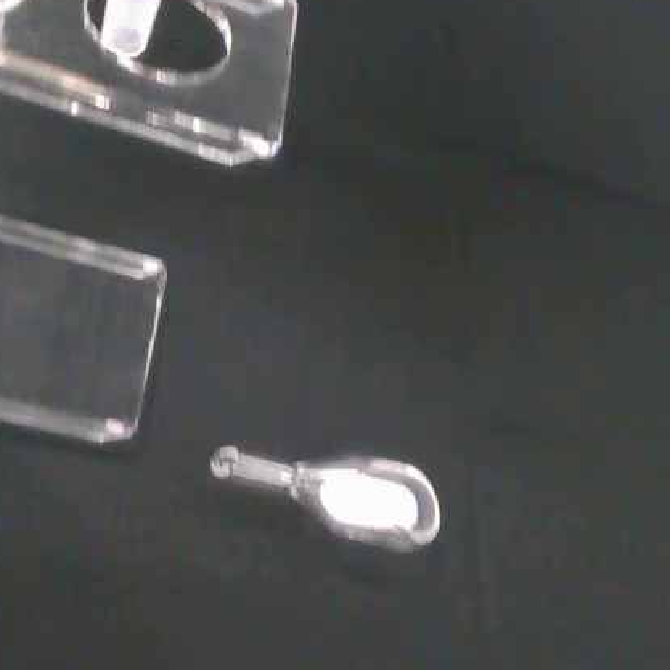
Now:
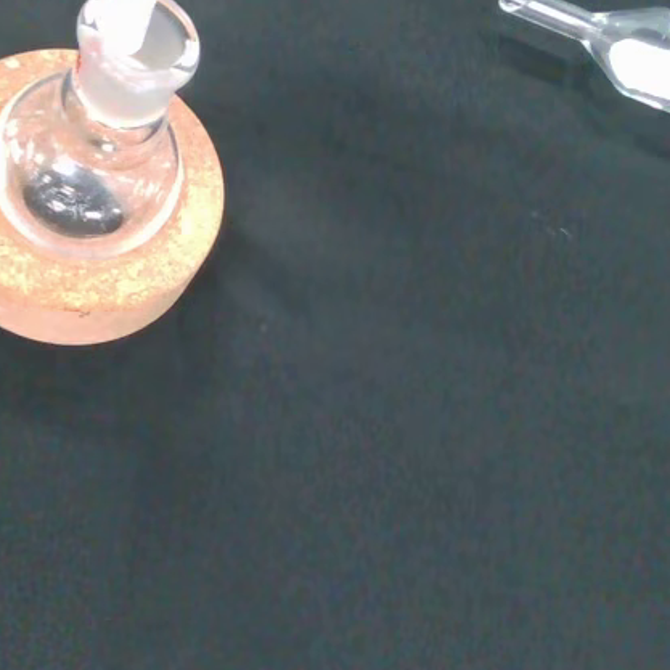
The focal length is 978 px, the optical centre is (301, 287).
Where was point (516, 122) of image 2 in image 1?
[227, 578]
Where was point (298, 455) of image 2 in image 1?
out of view
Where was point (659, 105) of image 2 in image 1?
[368, 539]
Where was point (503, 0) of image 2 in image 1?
[218, 460]
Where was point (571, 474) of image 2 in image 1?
out of view
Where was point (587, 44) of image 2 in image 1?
[294, 493]
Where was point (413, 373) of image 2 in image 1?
out of view
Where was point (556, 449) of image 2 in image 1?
out of view
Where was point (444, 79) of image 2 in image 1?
[158, 545]
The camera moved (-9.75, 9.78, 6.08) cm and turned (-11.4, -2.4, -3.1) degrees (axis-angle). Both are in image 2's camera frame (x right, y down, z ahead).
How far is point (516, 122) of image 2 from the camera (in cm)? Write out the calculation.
Match in image 1: (227, 578)
Lens distortion: small
Without the rotation = (227, 578) rotated by (11.4, 2.4, 3.1) degrees = (260, 372)
Shift in x = 260 - 516 = -256 px
Pixels from centre = 260 - 301 = -41 px
Depth = (focal length * move right - pixels from centre * move ahead) / shift = (978 * (-9.75) - (-41) * 6.08) / (-256) = (-9535.5 - (-249.28)) / (-256) = -9286.22 / (-256) = 36.3 cm
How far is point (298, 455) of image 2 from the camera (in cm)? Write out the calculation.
Match in image 1: out of view, so can't triangulate
Estimated depth: about 28.6 cm
